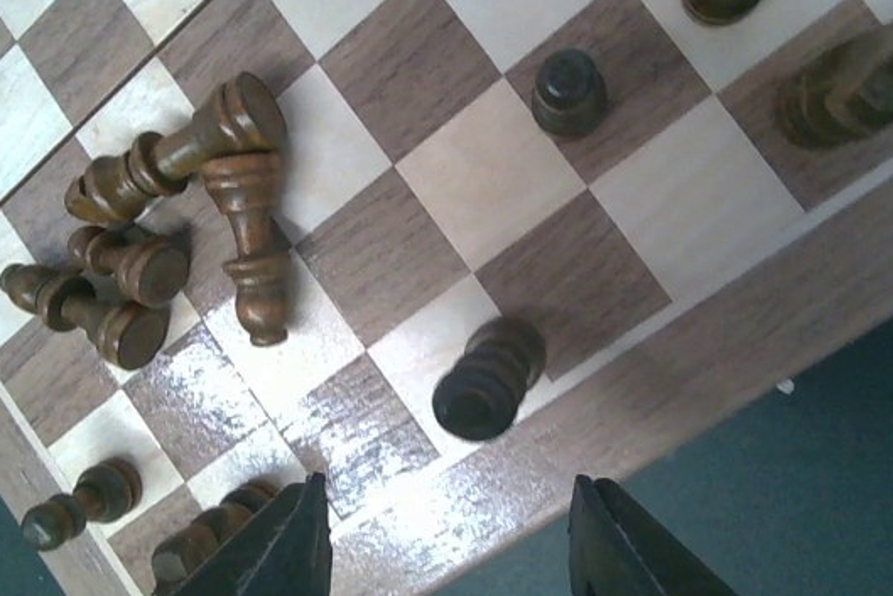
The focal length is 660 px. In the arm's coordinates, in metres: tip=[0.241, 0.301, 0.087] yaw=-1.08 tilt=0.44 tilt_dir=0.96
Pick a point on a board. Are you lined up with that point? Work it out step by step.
Board: pixel (397, 10)
Spot straight below the gripper: (498, 418)
Gap right in the picture ≈ -0.022 m
Gap up in the picture ≈ 0.090 m
Picture right, in the arm's axes = (cos(yaw), sin(yaw)) = (cos(-1.08), sin(-1.08)) = (0.471, -0.882)
Picture up, in the arm's axes = (-sin(yaw), cos(yaw)) = (0.882, 0.471)
Move = gap right · picture right + gap up · picture up = -0.022 · (0.471, -0.882) + 0.090 · (0.882, 0.471) = (0.069, 0.062) m
Target = tip + move = (0.241, 0.301) + (0.069, 0.062) = (0.310, 0.363) m
Distance to move = √(0.069² + 0.062²) = 0.093 m
Lined up (within 0.02 m)? 0.093 ≥ 0.02, so no
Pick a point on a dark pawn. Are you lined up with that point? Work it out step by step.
Dark pawn: pixel (480, 395)
Spot straight below the gripper: (498, 418)
Gap right in the picture ≈ 0.003 m
Gap up in the picture ≈ 0.016 m
Picture right, in the arm's axes = (cos(yaw), sin(yaw)) = (cos(-1.08), sin(-1.08)) = (0.471, -0.882)
Picture up, in the arm's axes = (-sin(yaw), cos(yaw)) = (0.882, 0.471)
Move = gap right · picture right + gap up · picture up = 0.003 · (0.471, -0.882) + 0.016 · (0.882, 0.471) = (0.016, 0.005) m
Target = tip + move = (0.241, 0.301) + (0.016, 0.005) = (0.257, 0.306) m
Distance to move = √(0.016² + 0.005²) = 0.017 m
Lined up (within 0.02 m)? 0.017 < 0.02, so yes
